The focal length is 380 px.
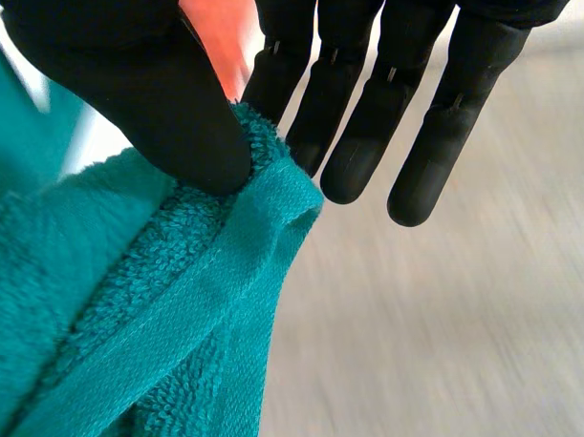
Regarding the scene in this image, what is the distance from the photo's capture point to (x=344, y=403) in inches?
21.21

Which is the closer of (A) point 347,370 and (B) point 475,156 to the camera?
(A) point 347,370

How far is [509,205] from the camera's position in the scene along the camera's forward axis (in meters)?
0.64

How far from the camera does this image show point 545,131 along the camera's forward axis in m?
0.69

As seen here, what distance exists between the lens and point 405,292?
1.963ft

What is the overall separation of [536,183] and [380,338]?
0.39m

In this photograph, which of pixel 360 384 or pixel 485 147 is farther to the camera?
pixel 485 147

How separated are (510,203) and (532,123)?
0.19m

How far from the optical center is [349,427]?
52.2cm

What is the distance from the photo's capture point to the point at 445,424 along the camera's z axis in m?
0.50

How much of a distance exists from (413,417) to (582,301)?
30.1 cm

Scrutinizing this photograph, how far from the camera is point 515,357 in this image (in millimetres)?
525

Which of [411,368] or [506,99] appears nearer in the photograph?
[411,368]

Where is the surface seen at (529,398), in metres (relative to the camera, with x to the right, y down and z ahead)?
(0.317, 0.240, 0.498)

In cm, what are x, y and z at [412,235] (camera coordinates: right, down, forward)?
(20.6, 2.9, 64.3)

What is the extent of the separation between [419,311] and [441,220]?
0.17 metres

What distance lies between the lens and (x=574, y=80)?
736mm

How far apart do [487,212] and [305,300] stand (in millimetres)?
344

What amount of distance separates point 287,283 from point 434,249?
0.25m

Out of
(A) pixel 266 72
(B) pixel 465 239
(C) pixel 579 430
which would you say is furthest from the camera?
(B) pixel 465 239

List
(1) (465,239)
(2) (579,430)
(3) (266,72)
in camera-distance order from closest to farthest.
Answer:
(3) (266,72) < (2) (579,430) < (1) (465,239)

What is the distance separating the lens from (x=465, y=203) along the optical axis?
2.142ft

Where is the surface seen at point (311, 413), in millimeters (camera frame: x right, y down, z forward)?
(27, 280, 540)
